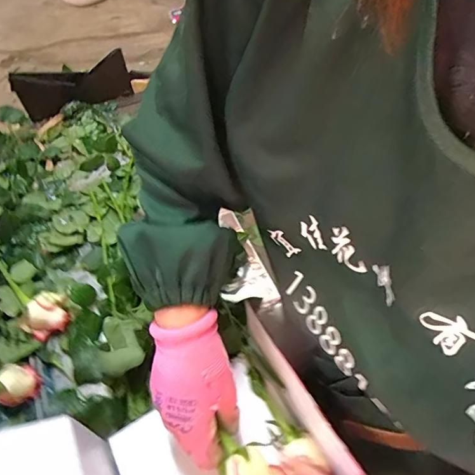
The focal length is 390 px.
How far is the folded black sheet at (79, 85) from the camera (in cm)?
89.0
